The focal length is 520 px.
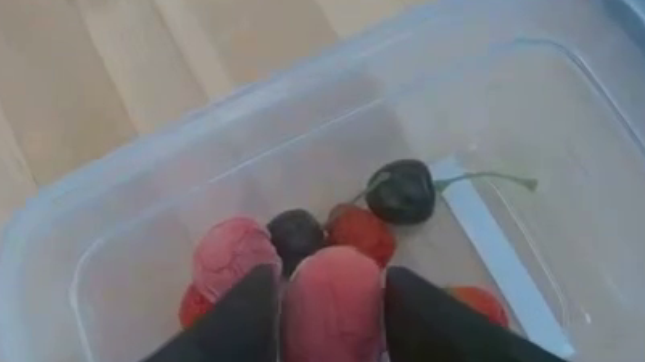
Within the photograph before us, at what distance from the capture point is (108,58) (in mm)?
222

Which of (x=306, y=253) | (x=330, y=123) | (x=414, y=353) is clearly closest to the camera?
(x=414, y=353)

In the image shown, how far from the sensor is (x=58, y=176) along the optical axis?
207mm

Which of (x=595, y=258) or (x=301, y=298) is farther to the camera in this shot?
(x=595, y=258)

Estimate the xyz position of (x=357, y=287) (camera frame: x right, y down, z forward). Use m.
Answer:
(0.007, 0.021, 0.103)

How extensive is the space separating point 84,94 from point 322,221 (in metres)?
0.115

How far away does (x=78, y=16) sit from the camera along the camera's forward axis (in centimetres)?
22.8

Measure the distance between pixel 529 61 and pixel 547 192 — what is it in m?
0.053

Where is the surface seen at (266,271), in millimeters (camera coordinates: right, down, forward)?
(-11, 18, 104)

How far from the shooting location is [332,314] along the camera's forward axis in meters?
0.102

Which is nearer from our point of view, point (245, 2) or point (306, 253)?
point (306, 253)

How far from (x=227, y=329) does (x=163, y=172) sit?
0.064m

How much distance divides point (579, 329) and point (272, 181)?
0.122 meters

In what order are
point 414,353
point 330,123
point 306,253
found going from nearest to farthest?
point 414,353 < point 306,253 < point 330,123

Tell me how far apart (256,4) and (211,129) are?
4.75 inches

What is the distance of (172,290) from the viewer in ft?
0.630

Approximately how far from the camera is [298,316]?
10.2 cm

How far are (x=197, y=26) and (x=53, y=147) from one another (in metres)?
0.079

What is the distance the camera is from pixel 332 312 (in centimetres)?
10.2

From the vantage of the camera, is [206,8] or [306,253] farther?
[206,8]

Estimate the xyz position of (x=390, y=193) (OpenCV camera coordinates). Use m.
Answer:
(0.023, 0.005, 0.182)

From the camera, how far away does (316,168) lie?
0.205 meters

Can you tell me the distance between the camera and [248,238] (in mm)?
163
